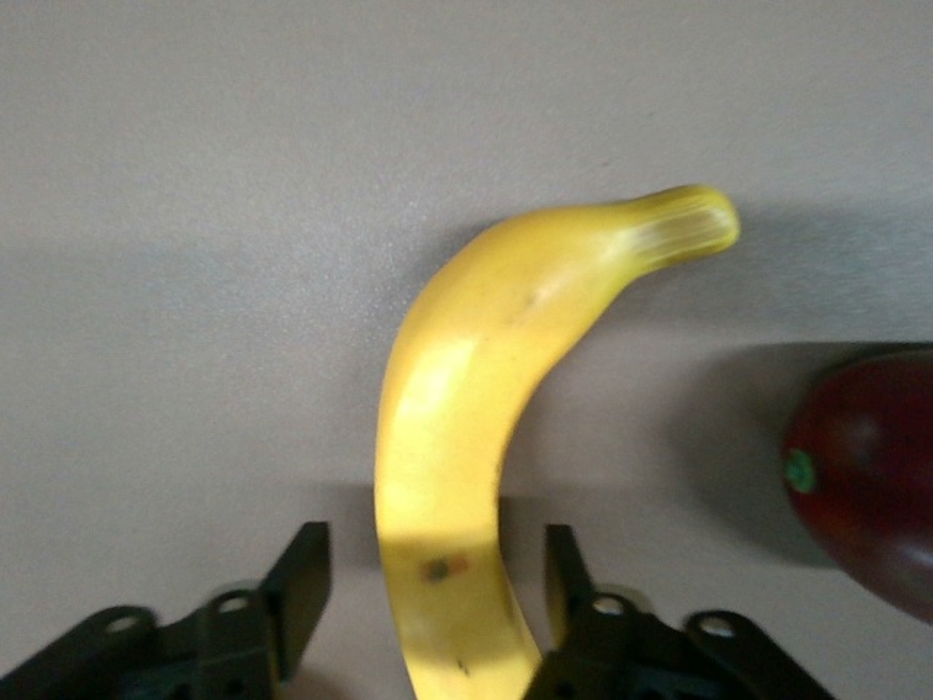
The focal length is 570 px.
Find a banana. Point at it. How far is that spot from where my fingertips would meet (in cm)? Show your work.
Where the fingertips would meet: at (435, 570), depth ≈ 16.4 cm
Banana: at (519, 295), depth ≈ 13.1 cm
Ahead = object depth - fingertip depth = 13.1 - 16.4 = -3.3 cm
Right of the fingertips ≈ 2.2 cm
Down from the fingertips ≈ -7.6 cm
Total distance = sqrt(ahead^2 + right^2 + down^2) = sqrt((-3.3)^2 + 2.2^2 + (-7.6)^2) = 8.6 cm
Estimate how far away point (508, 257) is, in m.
0.133
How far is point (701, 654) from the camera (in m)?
0.100
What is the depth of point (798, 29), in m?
0.142
